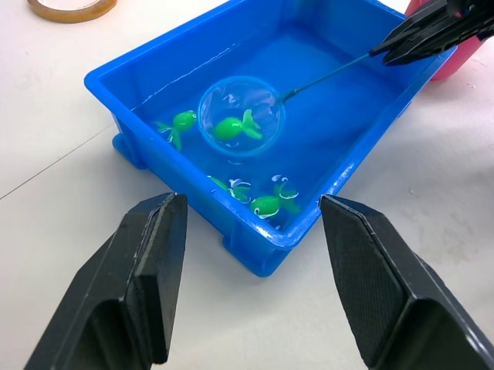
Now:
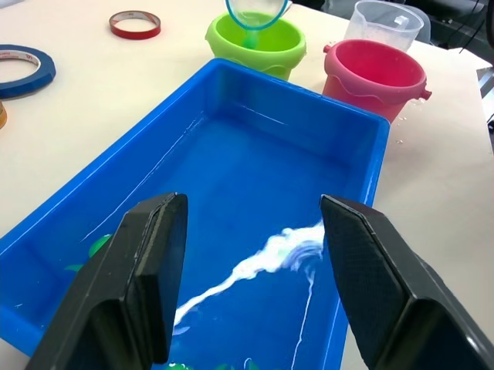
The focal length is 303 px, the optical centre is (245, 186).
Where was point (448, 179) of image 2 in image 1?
out of view
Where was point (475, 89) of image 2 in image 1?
out of view
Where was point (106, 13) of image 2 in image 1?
out of view
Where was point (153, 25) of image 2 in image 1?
out of view
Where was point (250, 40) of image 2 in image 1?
out of view
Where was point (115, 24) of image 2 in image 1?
out of view
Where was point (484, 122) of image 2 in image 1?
out of view
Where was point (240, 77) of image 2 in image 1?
out of view
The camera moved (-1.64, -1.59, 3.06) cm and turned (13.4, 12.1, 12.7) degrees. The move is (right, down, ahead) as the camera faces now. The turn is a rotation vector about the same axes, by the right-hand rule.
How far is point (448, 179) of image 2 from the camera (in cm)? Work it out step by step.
Same point in image 1: out of view, so can't triangulate
Estimated depth ≈ 34.5 cm
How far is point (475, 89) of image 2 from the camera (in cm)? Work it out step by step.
Same point in image 1: out of view, so can't triangulate
Estimated depth ≈ 52.2 cm
